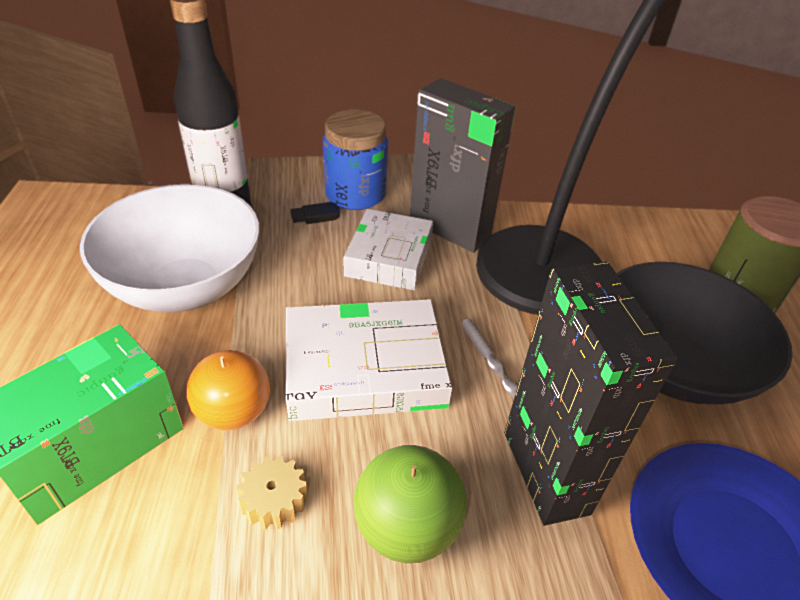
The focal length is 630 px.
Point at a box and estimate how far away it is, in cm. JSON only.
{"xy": [364, 360], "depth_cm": 53.2}
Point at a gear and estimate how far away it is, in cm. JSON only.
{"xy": [272, 492], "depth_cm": 45.3}
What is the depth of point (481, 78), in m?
2.815
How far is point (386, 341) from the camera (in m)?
0.549
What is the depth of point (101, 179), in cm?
141.2
